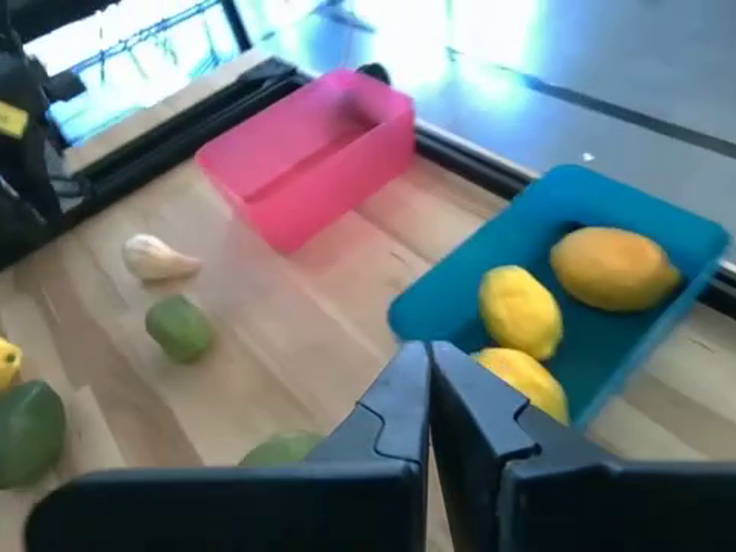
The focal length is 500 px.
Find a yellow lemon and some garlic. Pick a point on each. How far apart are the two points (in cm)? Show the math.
Yellow lemon: pixel (509, 362), depth ≈ 28.5 cm
Garlic: pixel (155, 262), depth ≈ 44.7 cm
Difference in the image plane ≈ 28.7 cm
Depth difference = 44.7 − 28.5 = 16.2 cm
Straight-line distance = √(difference in the image plane² + depth difference²) = √(28.7² + 16.2²) = 33.0 cm
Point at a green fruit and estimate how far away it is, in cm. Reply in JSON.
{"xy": [19, 430], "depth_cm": 33.0}
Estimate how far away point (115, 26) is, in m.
2.791
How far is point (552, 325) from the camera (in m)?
0.310
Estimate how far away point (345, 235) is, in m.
0.452
